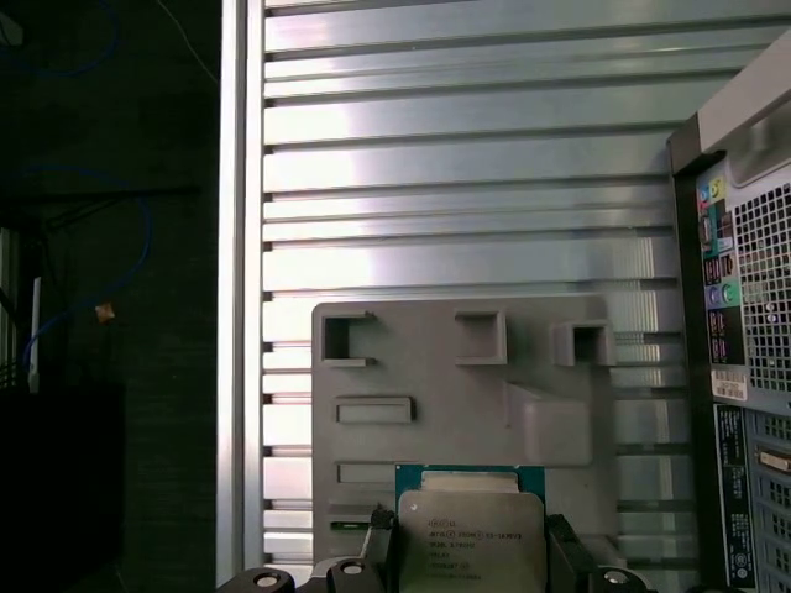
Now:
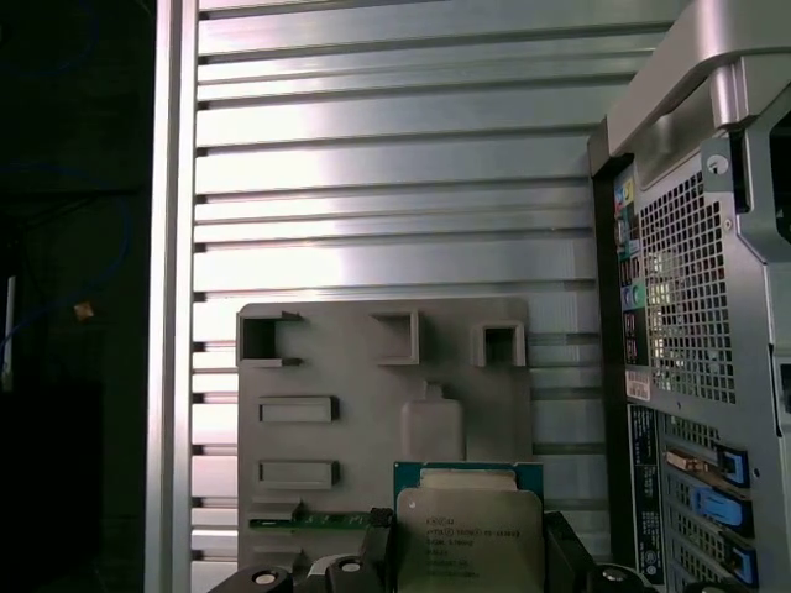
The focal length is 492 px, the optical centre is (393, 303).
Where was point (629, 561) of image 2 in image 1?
[719, 564]
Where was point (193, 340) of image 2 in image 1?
[263, 340]
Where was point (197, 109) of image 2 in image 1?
[264, 106]
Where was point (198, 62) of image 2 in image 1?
[265, 59]
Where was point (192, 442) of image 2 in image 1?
[263, 444]
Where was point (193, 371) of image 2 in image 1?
[263, 371]
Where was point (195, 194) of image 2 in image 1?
[264, 192]
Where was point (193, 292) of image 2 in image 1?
[263, 291]
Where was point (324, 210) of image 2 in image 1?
[395, 209]
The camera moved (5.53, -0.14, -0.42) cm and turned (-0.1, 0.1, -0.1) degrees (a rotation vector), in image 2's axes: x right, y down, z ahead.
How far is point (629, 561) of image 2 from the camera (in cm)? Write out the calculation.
In image 1: (719, 564)
Lens distortion: small
Corrected for the turn = (719, 564) rotated by (0.1, -0.1, 0.1) degrees = (717, 563)
Shift in x = 717 - 629 = 88 px
Pixels from centre = 717 - 393 = 324 px
Depth = (focal length * move right - pixels from centre * move ahead) / shift = (492 * 5.53 - 324 * (-0.42)) / 88 = (2720.76 - (-136.08)) / 88 = 2856.84 / 88 = 32.5 cm
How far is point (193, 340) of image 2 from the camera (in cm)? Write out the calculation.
In image 1: (263, 340)
Lens distortion: small
Corrected for the turn = (263, 340) rotated by (0.1, -0.1, 0.1) degrees = (262, 339)
Shift in x = 262 - 193 = 69 px
Pixels from centre = 262 - 393 = -131 px
Depth = (focal length * move right - pixels from centre * move ahead) / shift = (492 * 5.53 - (-131) * (-0.42)) / 69 = (2720.76 - 55.02) / 69 = 2665.74 / 69 = 38.6 cm
